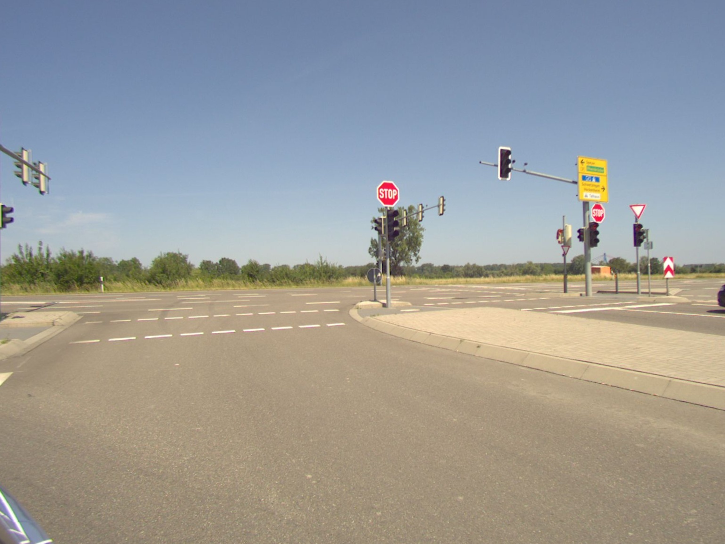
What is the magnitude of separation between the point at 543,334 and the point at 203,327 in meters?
8.29

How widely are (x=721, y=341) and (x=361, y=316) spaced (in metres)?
9.11

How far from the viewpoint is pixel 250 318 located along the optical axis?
14190 millimetres

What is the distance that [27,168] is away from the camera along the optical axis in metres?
18.0

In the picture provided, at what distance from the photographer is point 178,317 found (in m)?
14.9

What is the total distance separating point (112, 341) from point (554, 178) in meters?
18.4

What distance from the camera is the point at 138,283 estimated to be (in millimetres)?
37366

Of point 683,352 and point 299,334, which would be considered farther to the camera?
point 299,334

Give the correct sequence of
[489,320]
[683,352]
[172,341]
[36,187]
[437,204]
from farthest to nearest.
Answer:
[437,204] → [36,187] → [489,320] → [172,341] → [683,352]

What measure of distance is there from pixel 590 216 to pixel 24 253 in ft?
123

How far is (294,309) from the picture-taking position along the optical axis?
57.0ft

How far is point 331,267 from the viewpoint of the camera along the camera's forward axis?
4335cm

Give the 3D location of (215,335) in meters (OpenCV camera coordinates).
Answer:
(-3.30, 1.39, 10.70)

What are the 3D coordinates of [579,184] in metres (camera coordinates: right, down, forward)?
(9.96, -3.89, 21.21)

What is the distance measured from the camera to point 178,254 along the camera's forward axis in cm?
3840

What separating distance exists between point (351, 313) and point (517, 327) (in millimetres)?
7187

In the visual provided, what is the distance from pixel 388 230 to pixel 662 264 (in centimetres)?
2630

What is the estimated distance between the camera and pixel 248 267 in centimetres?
4075

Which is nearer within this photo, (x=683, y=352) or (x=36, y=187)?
(x=683, y=352)

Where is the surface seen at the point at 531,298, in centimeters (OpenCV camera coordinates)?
(751, 117, 2075)

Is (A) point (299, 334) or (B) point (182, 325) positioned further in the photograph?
(B) point (182, 325)

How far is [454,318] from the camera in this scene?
11.1m

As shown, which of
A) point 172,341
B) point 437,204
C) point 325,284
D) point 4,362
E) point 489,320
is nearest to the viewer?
point 4,362
